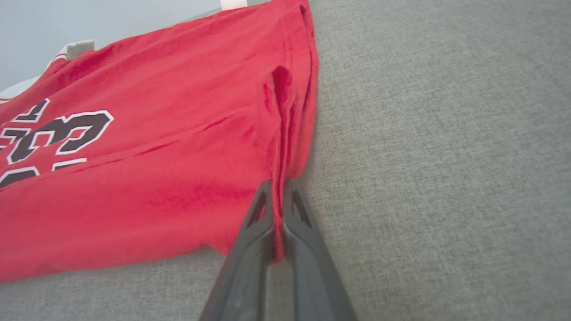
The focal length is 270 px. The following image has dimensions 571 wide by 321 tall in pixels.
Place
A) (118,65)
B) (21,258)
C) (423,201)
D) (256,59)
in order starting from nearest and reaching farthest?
(423,201), (21,258), (256,59), (118,65)

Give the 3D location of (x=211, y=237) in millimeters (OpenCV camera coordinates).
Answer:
(-33, 35, 117)

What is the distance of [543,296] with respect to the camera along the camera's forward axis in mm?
76

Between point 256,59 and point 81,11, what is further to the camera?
point 81,11

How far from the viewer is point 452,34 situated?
0.534 feet

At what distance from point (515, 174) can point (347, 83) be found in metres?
0.09

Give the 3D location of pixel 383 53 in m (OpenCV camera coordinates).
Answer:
(0.061, -0.067, 0.167)

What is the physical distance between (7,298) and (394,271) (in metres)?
0.20

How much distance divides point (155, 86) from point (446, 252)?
0.692ft

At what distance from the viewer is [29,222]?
0.14 meters

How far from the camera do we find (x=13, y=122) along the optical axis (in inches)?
8.45

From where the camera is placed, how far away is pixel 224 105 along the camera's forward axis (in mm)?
170

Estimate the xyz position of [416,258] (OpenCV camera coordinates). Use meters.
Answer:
(0.048, 0.036, 0.093)

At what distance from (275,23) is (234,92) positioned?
77 mm

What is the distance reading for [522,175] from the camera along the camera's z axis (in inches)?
3.91

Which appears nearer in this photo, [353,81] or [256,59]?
[353,81]

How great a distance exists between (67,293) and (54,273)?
0.069 ft

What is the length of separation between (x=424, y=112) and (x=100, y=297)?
17.7 centimetres

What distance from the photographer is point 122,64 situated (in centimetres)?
23.3

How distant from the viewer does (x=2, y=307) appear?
128 millimetres

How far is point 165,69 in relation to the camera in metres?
0.21

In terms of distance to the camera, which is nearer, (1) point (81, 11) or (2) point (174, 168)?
(2) point (174, 168)

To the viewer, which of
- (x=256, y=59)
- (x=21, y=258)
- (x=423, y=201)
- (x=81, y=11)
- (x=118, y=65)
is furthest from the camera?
(x=81, y=11)
